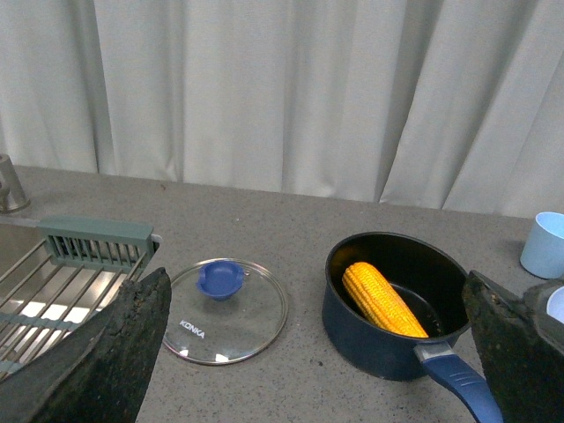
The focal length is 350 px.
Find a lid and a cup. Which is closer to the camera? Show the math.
Lid: pixel (227, 315), depth ≈ 45.0 cm
Cup: pixel (543, 251), depth ≈ 53.1 cm
Depths: 45.0 < 53.1
Closer: lid
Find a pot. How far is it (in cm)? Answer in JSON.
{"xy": [424, 275], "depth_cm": 46.5}
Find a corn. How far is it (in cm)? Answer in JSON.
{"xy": [376, 299], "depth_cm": 41.5}
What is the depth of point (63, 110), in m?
0.669
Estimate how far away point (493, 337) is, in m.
0.085
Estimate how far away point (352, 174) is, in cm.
67.7
